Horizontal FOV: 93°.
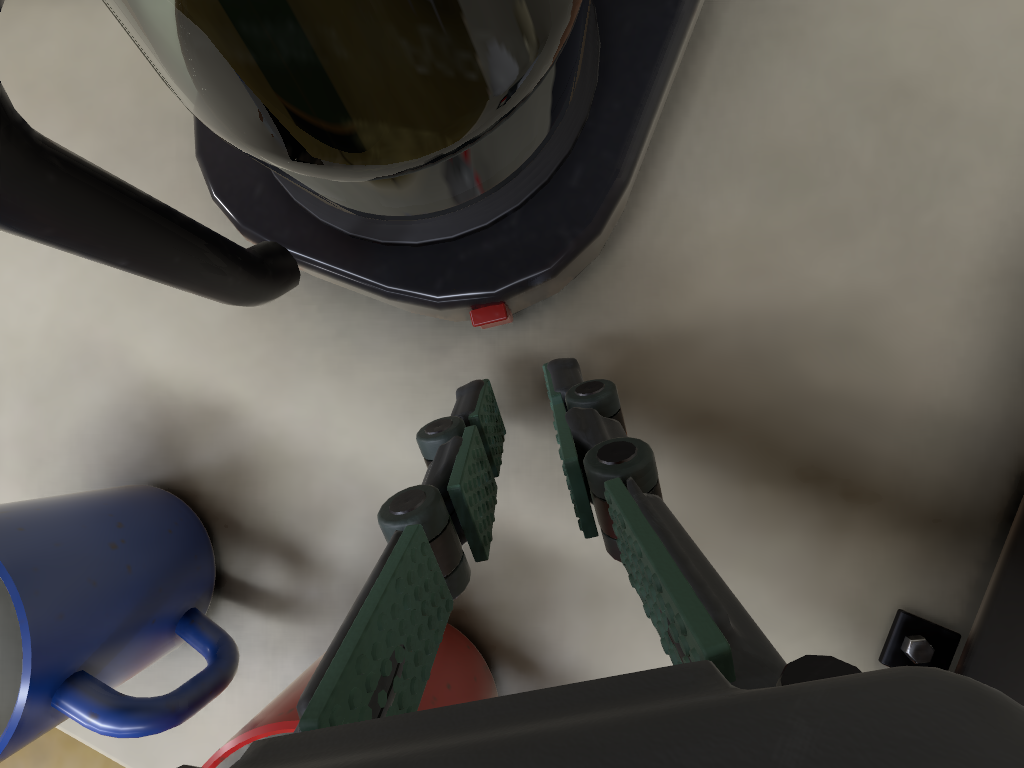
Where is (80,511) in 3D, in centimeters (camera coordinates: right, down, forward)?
(-16.2, 4.8, 18.2)

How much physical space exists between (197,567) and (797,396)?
0.26m

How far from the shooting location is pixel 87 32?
0.805 feet

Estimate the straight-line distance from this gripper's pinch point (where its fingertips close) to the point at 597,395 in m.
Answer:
0.04

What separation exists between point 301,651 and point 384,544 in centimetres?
6.2

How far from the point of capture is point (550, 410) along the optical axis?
8.13 inches

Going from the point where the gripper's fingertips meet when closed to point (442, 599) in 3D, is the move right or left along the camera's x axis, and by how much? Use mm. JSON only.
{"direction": "left", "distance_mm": 20}

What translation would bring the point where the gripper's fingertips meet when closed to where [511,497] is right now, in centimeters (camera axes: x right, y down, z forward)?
(-0.4, 3.5, 3.7)

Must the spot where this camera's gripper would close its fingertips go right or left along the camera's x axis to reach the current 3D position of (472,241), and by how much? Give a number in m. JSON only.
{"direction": "left", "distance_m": 0.019}

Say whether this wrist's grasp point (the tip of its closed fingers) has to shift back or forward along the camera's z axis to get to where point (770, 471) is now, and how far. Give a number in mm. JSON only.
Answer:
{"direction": "forward", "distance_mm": 24}

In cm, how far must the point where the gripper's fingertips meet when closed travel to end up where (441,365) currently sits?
6.0

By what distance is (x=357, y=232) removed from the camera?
0.18 metres

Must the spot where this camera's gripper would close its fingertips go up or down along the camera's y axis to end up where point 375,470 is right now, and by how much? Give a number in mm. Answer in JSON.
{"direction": "down", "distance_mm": 25}

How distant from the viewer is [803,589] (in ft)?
0.62

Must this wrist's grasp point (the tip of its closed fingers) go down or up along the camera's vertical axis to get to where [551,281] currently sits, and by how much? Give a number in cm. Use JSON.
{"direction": "up", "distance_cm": 5.1}

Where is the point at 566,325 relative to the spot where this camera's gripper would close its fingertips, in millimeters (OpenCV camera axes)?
(19, -38, 37)

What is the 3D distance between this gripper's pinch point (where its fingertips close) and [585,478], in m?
0.04

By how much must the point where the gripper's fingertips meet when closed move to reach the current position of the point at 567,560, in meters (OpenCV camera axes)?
(0.019, 0.061, 0.033)

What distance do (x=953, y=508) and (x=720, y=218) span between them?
143mm

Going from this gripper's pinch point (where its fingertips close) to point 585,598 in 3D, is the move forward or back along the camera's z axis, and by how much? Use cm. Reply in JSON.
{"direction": "forward", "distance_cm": 3.1}
